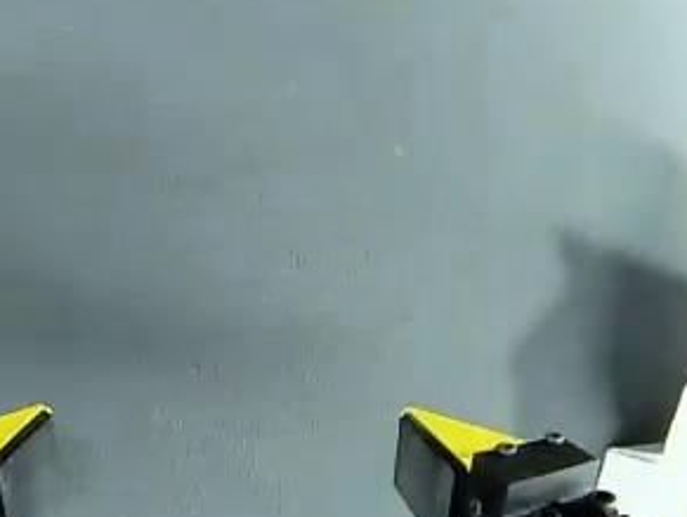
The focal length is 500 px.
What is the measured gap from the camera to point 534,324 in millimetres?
224

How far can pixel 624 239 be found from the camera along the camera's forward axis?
25.2 cm

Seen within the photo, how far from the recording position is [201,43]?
0.172m

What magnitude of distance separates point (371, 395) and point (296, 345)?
3.8 centimetres

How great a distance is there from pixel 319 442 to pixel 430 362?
0.056 m

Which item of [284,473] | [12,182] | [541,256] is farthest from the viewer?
[541,256]

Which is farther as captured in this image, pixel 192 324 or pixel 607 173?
pixel 607 173

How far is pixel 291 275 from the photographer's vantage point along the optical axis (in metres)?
0.182

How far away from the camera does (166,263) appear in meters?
0.166

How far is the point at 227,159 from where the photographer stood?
0.175 m

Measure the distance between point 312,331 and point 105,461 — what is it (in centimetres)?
9.2

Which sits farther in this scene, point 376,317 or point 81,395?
point 376,317

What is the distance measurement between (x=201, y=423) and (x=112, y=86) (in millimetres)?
129

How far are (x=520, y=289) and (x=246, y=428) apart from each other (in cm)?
13.4

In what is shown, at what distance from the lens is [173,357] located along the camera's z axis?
0.166m

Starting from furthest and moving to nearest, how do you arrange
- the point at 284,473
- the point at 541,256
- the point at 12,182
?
the point at 541,256 > the point at 284,473 > the point at 12,182

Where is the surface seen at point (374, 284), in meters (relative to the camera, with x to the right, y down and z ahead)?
(0.012, 0.010, 0.194)

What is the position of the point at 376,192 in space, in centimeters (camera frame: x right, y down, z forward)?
(1.3, -2.6, 19.5)

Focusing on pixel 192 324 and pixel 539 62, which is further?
pixel 539 62

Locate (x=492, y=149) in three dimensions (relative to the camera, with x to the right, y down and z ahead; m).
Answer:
(0.069, -0.048, 0.217)

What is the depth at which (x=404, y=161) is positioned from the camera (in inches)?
7.89

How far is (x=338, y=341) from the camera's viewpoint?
0.188 metres

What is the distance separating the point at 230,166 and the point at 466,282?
10.9 cm
